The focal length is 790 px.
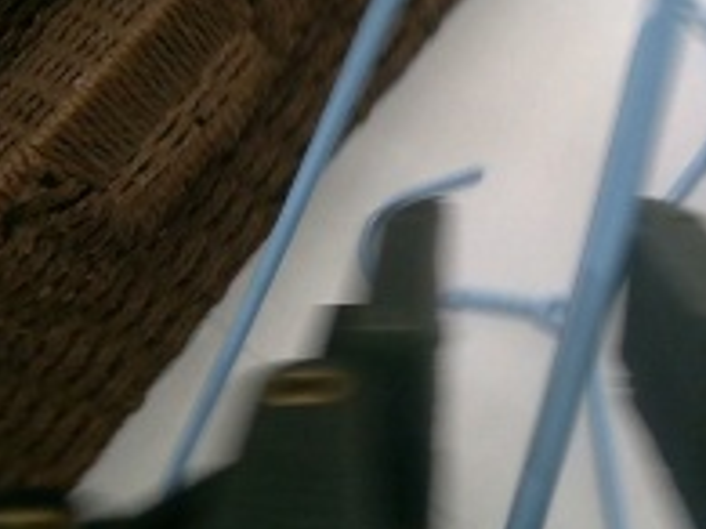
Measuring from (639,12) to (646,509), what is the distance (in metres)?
0.20

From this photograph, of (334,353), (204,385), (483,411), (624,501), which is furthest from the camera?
(204,385)

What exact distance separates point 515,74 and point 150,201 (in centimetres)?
15.3

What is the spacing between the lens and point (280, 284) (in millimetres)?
331

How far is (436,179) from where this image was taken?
12.46 inches

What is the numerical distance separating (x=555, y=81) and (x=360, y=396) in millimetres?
265

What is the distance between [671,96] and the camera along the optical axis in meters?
0.28

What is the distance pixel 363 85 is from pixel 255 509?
29.4 cm

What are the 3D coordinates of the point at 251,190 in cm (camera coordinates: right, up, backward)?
(-4.0, 3.1, -32.8)

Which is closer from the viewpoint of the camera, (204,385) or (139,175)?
(139,175)

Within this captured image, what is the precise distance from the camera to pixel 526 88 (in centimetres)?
31.5

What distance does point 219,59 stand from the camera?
0.28 metres

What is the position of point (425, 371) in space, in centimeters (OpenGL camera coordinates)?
(0.8, -1.1, -7.9)

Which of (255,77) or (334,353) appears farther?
(255,77)

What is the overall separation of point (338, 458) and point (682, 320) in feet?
0.12

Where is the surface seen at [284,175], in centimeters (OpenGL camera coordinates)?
(-2.8, 3.7, -33.6)

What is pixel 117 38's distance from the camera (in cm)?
46.1

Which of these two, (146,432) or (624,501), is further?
(146,432)

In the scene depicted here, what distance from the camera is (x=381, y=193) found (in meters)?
0.33

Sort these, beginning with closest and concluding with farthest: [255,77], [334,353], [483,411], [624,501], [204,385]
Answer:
[334,353] < [624,501] < [483,411] < [255,77] < [204,385]

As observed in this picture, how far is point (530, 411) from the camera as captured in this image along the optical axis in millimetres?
259

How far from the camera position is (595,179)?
0.28m
